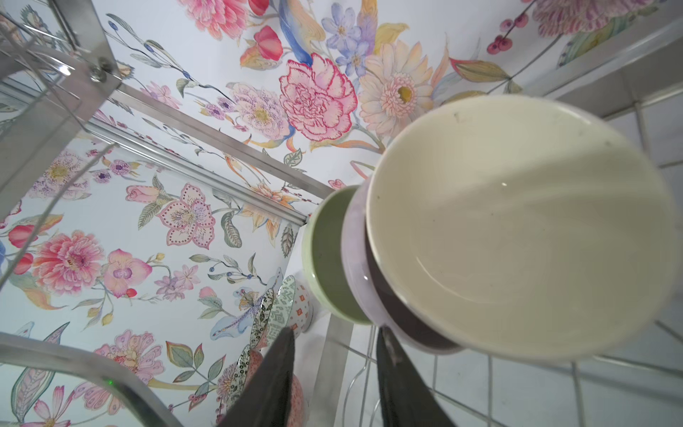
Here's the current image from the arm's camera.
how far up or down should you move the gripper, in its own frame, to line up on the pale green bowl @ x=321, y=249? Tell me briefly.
Go 1.2 inches down.
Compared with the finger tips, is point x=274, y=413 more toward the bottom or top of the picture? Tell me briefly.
Point x=274, y=413 is nearer the bottom of the picture than the finger tips.
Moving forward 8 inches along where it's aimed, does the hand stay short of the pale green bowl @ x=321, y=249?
Nope.
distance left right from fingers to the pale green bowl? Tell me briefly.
That's 0.3 inches to the left.
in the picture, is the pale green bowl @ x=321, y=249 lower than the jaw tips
Nope.
